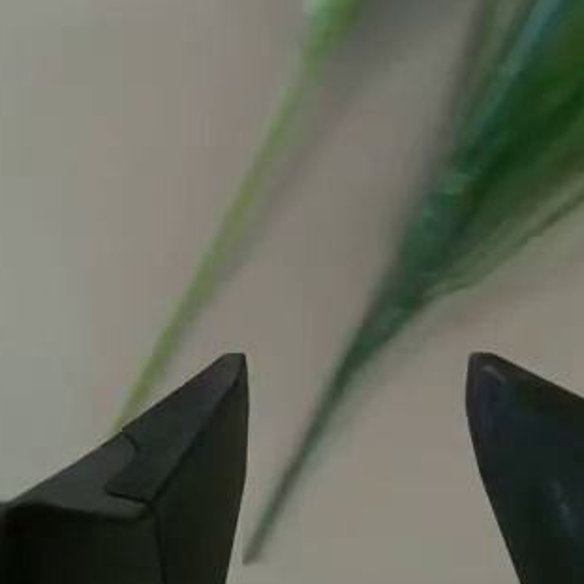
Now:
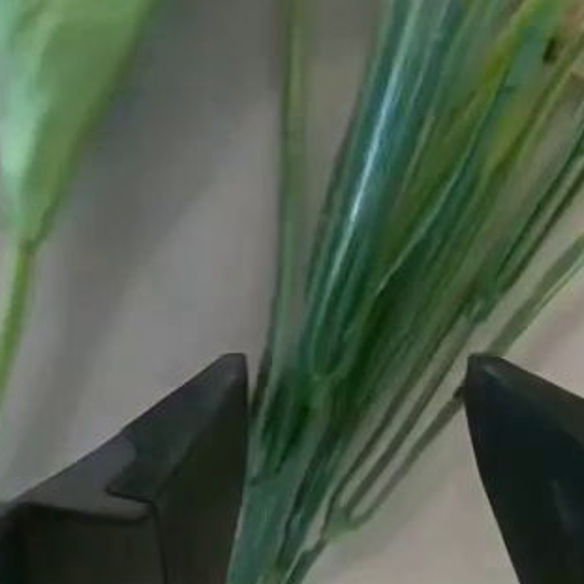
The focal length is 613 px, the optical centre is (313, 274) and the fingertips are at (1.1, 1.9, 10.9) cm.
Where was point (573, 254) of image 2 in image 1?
out of view
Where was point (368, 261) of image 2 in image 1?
[512, 106]
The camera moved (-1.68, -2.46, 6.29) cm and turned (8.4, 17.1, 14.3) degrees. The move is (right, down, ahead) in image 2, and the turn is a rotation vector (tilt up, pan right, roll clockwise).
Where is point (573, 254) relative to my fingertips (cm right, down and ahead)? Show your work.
Match in image 1: out of view, so can't triangulate
Depth by eye ~ 12.6 cm
Right of the camera = (x - centre x) * depth / focal length = (573 - 313) * 12.6 / 613 = 5.3 cm
Down from the camera = (y - centre y) * depth / focal length = (254 - 274) * 12.6 / 613 = -0.4 cm
Offset = (right, down, depth) - fingertips = (5.3, -0.4, 12.6) - (1.1, 1.9, 10.9) = (4.2, -2.3, 1.7) cm
Would the fingertips close on that exact spot? no
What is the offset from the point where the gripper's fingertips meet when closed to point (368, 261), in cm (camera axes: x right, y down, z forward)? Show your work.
Match in image 1: (512, 106)
Lens distortion: small
Without the rotation = (512, 106) rotated by (-8.4, -17.1, -14.3) degrees = (288, 185)
Disparity in x = 288 - 368 = -80 px
Pixels from centre = 288 - 313 = -25 px
Depth = (focal length * move right - pixels from centre * move ahead) / disparity = (613 * (-1.68) - (-25) * 6.29) / (-80) = (-1029.84 - (-157.25)) / (-80) = -872.59 / (-80) = 10.9 cm
Right of the camera = (x - centre x) * depth / focal length = (368 - 313) * 10.9 / 613 = 1.0 cm
Down from the camera = (y - centre y) * depth / focal length = (261 - 274) * 10.9 / 613 = -0.2 cm
Offset = (right, down, depth) - fingertips = (1.0, -0.2, 10.9) - (1.1, 1.9, 10.9) = (-0.1, -2.1, 0.0) cm
Would the fingertips close on that exact spot? no
